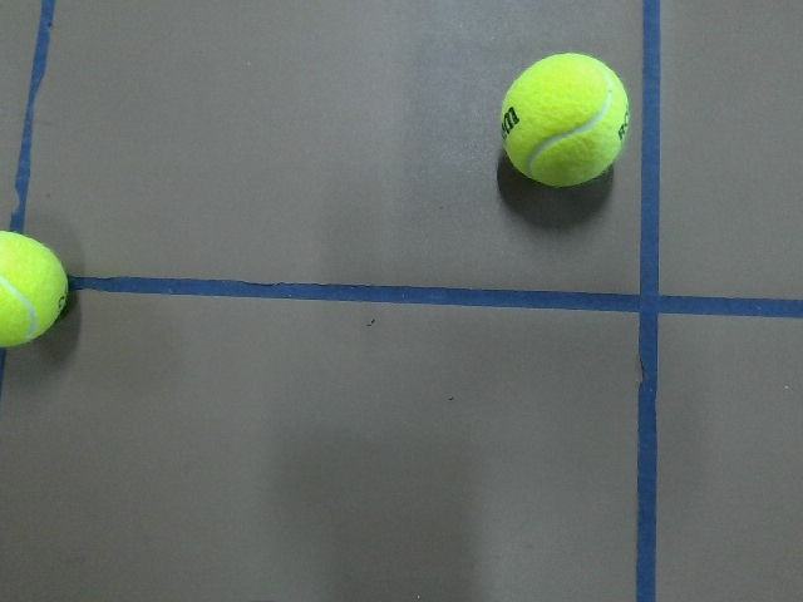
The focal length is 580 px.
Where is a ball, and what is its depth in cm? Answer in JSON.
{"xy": [565, 109], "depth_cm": 28.4}
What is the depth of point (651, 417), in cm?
32.4
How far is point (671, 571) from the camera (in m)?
0.314
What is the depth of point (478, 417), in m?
0.336
